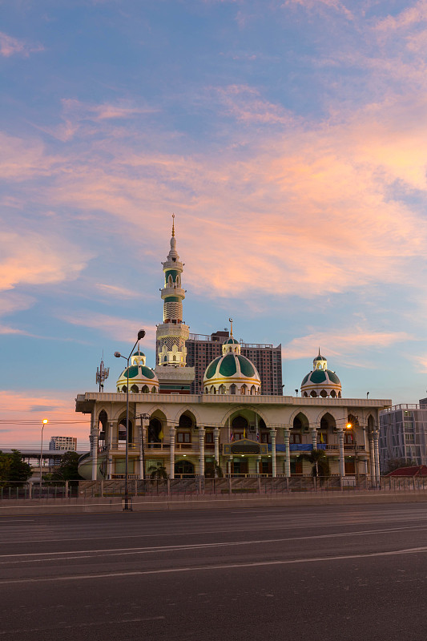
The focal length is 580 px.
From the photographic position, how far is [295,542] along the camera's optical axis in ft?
42.3

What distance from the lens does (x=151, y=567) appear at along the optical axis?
30.9 ft

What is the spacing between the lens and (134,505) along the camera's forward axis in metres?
34.5

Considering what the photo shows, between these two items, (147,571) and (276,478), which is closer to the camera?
(147,571)

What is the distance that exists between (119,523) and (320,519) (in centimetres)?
735

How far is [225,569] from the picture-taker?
923 centimetres

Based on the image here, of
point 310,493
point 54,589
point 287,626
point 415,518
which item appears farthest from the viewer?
point 310,493

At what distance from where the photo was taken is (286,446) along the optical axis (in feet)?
251

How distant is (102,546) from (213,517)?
43.1ft

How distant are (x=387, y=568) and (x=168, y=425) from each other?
6580cm

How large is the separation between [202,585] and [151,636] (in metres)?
2.51

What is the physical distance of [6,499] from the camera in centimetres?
3459

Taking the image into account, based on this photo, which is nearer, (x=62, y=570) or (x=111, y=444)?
(x=62, y=570)

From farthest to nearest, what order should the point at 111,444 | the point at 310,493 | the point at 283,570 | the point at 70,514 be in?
the point at 111,444, the point at 310,493, the point at 70,514, the point at 283,570

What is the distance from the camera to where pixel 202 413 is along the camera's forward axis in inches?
3004

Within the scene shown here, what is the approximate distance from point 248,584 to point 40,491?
30.0 m

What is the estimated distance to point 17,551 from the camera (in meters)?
11.7

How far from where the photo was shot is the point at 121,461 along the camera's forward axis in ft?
243

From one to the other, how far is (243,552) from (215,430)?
65.5 meters

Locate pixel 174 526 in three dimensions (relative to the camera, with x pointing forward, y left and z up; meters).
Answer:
(18.88, 1.27, -6.67)

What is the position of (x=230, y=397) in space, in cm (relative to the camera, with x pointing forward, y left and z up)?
(7569, -218, -1002)

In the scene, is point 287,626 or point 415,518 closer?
point 287,626

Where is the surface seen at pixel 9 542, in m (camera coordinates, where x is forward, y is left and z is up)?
(13.90, 4.86, -5.27)
